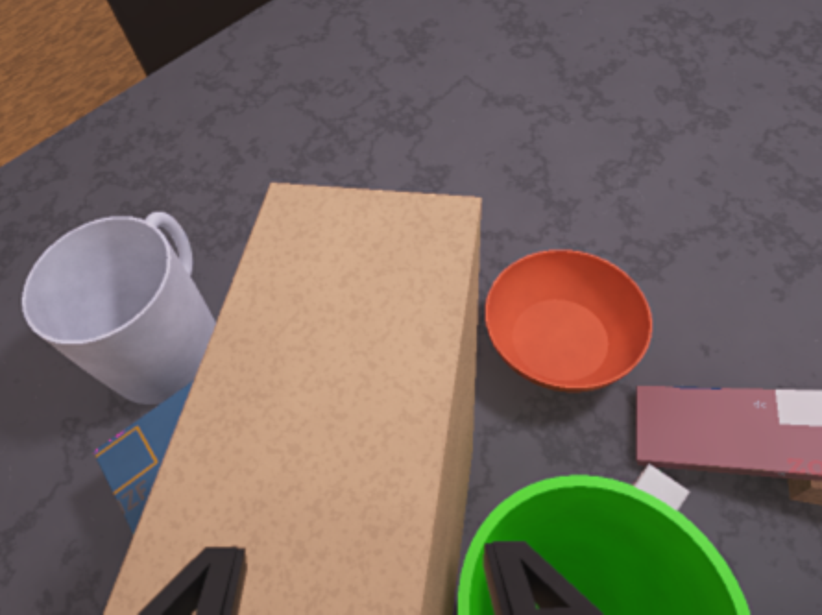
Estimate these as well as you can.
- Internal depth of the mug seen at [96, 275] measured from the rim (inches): 4 in
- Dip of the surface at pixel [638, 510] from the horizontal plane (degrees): 89 deg
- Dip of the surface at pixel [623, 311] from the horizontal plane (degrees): 58 deg
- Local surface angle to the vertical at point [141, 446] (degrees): 90 deg
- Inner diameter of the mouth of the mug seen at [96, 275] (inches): 4 in
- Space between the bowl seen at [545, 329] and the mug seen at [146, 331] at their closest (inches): 8 in
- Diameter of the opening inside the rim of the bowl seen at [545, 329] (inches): 4 in
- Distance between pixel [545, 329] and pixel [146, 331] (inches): 11 in
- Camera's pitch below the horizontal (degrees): 59 deg
